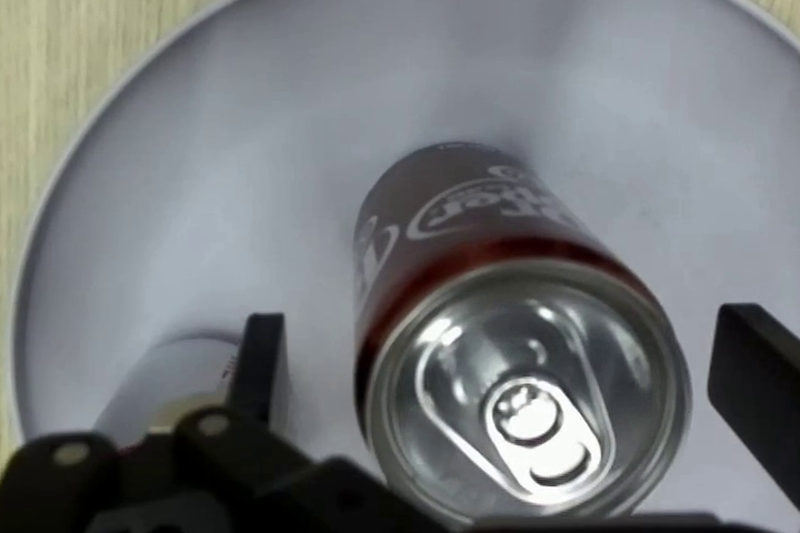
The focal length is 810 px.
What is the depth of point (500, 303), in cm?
13.7
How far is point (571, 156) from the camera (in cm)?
22.8
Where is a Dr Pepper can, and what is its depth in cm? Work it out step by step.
Position in the image: (507, 304)
Edges: (355, 333), (672, 330)
Size in the image = √((672 − 355)² + (333 − 330)²) = 317 px
Physical size ≈ 5.4 cm
Depth = focal length × physical size ÷ size in the image = 810 × 5.4 ÷ 317 = 13.8 cm
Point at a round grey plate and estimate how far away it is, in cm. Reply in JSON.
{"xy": [741, 138], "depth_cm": 22.5}
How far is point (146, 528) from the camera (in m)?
0.114
